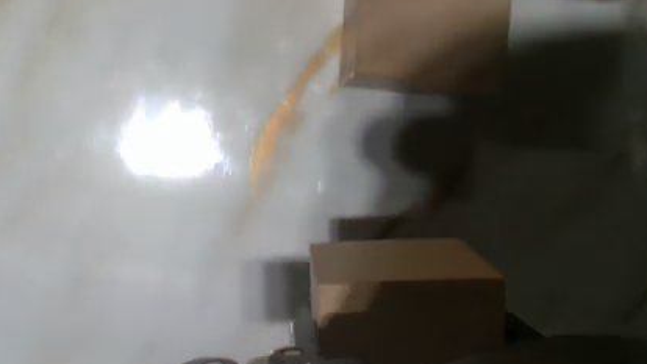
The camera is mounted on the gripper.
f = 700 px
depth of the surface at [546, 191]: 34.0 centimeters
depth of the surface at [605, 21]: 33.8 centimeters
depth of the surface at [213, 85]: 32.3 centimeters
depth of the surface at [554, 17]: 33.6 centimeters
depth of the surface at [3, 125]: 31.5 centimeters
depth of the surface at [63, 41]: 31.6 centimeters
